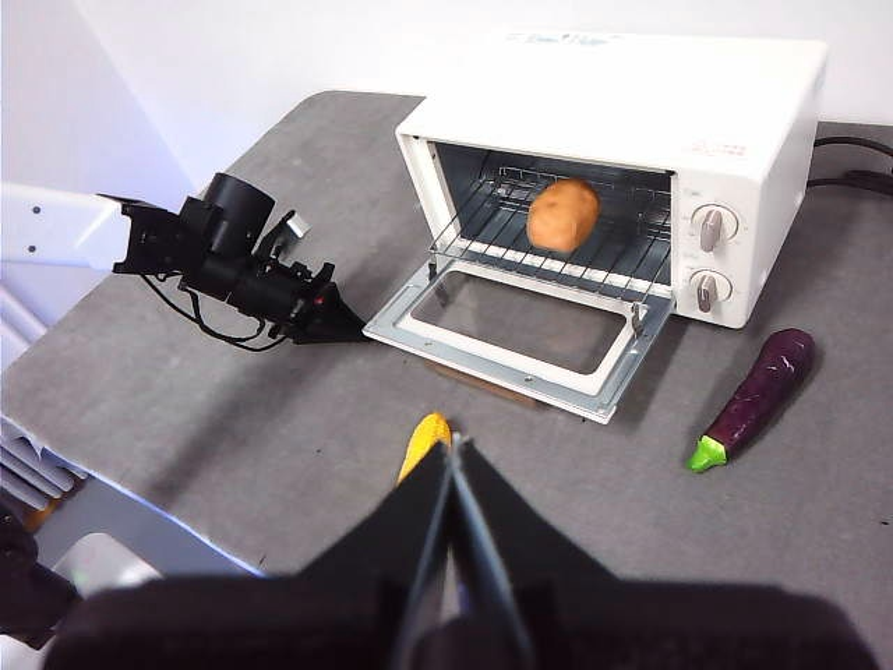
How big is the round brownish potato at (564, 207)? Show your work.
Actual span ≈ 7.4 cm
Edges: (555, 251), (571, 178)
Span in the image = √((571 − 555)² + (251 − 178)²) = 75 px
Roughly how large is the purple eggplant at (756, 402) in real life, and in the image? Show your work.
Actual span ≈ 14.8 cm
Edges: (715, 464), (803, 332)
Span in the image = √((803 − 715)² + (464 − 332)²) = 159 px
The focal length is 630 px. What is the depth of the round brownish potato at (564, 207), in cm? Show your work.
Distance from the camera = focal length × actual span ÷ span in the image = 630 × 7.4 ÷ 75 = 62.2 cm
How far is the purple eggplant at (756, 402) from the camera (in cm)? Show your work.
Distance from the camera = focal length × actual span ÷ span in the image = 630 × 14.8 ÷ 159 = 58.6 cm
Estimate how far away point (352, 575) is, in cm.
7.8
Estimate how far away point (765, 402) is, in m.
0.54
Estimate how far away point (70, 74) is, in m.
1.41
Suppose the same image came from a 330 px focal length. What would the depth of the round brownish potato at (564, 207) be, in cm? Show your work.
Distance from the camera = focal length × actual span ÷ span in the image = 330 × 7.4 ÷ 75 = 32.6 cm
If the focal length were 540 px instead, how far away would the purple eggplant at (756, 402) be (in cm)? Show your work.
Distance from the camera = focal length × actual span ÷ span in the image = 540 × 14.8 ÷ 159 = 50.3 cm
